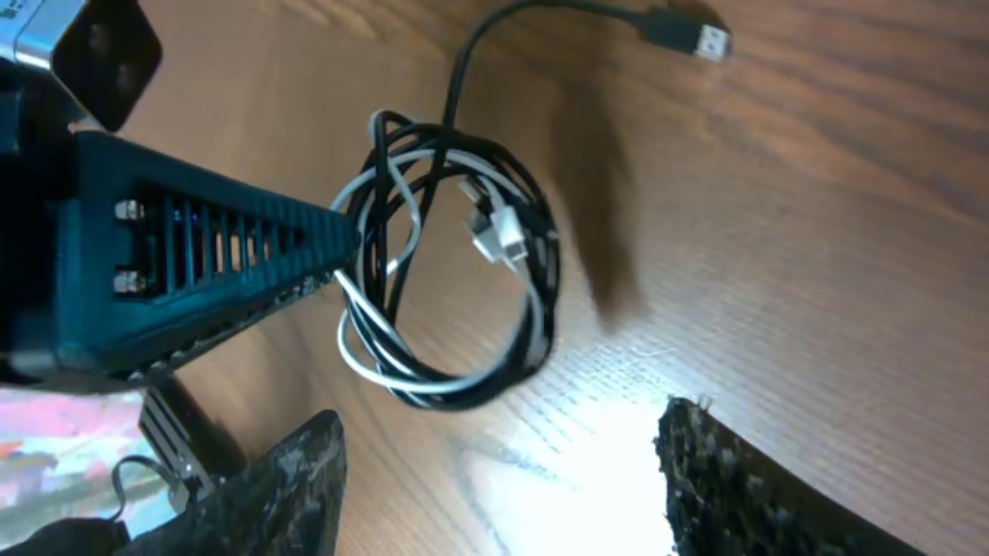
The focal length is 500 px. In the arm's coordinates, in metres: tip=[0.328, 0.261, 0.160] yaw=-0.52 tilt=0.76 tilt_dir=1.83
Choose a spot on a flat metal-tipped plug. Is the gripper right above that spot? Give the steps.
Flat metal-tipped plug: pixel (703, 37)
Spot straight below the gripper: (689, 376)
Offset right in the picture ~ 0.013 m
Offset up in the picture ~ 0.156 m
Picture right, in the arm's axes = (cos(yaw), sin(yaw)) = (cos(-0.52), sin(-0.52)) = (0.868, -0.497)
Picture up, in the arm's axes = (-sin(yaw), cos(yaw)) = (0.497, 0.868)
Move = offset right * picture right + offset up * picture up = 0.013 * (0.868, -0.497) + 0.156 * (0.497, 0.868) = (0.089, 0.129) m
Target = tip + move = (0.328, 0.261) + (0.089, 0.129) = (0.417, 0.390) m
Length of the move = sqrt(0.089**2 + 0.129**2) = 0.157 m
Lined up (within 0.02 m)? 0.157 >= 0.02, so no
